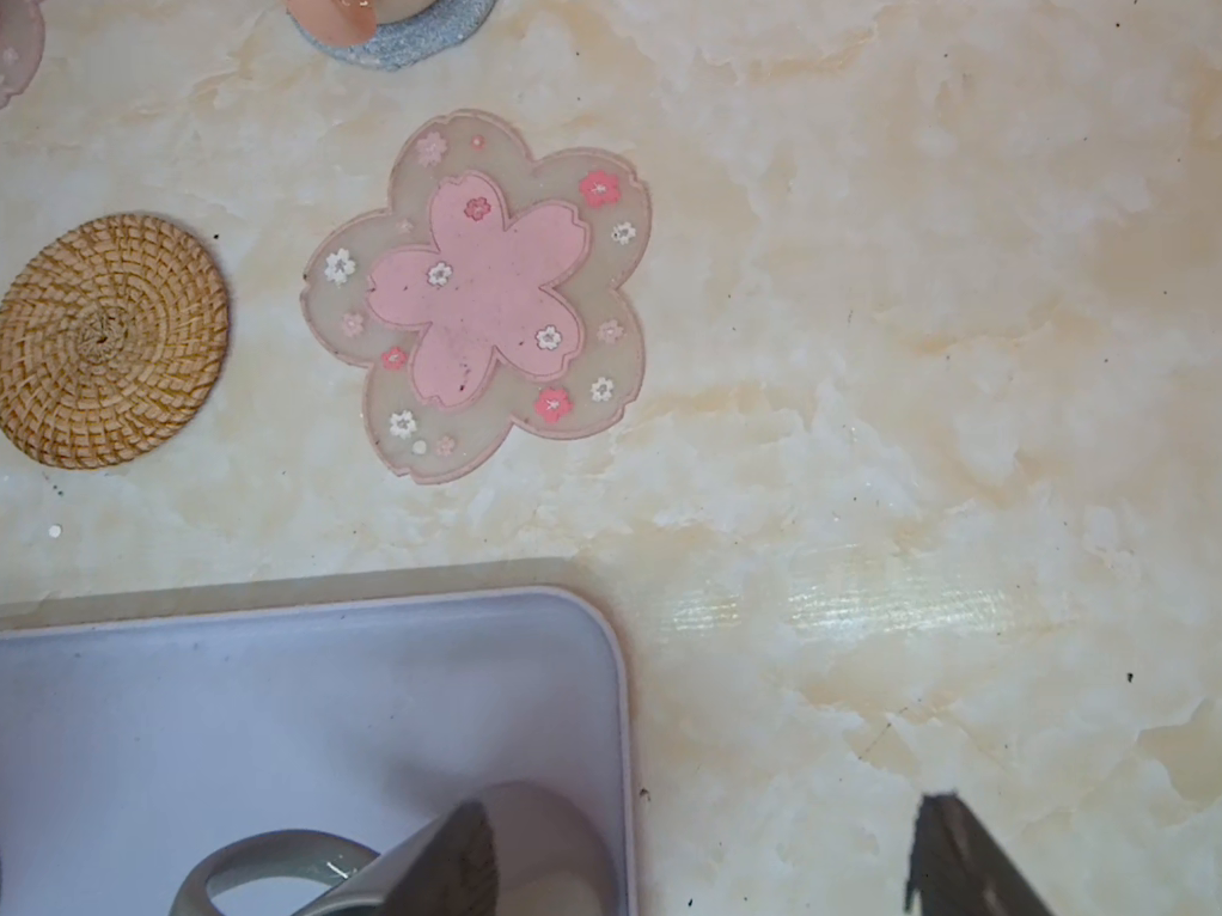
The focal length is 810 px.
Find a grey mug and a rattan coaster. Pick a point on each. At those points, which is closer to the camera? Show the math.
Grey mug: pixel (561, 893), depth ~ 25.1 cm
Rattan coaster: pixel (114, 311), depth ~ 35.3 cm
Comparison: 25.1 < 35.3
Closer: grey mug
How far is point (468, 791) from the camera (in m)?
0.30
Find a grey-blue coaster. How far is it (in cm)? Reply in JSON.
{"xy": [401, 42], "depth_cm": 37.1}
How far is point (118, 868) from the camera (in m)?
0.30
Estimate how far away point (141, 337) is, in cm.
34.9
